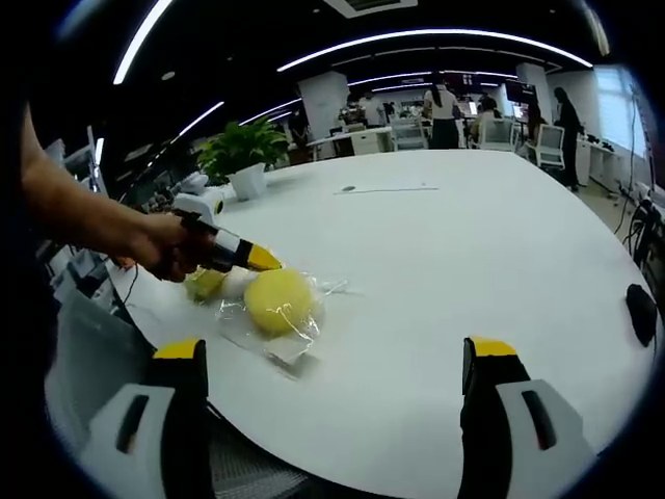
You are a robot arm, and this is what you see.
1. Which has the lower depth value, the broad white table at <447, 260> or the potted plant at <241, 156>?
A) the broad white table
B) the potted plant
A
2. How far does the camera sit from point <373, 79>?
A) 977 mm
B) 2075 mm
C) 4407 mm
C
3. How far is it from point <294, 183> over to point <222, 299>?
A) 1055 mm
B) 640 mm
B
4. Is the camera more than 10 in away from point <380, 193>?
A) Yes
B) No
A
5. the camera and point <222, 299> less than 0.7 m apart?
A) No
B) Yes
B
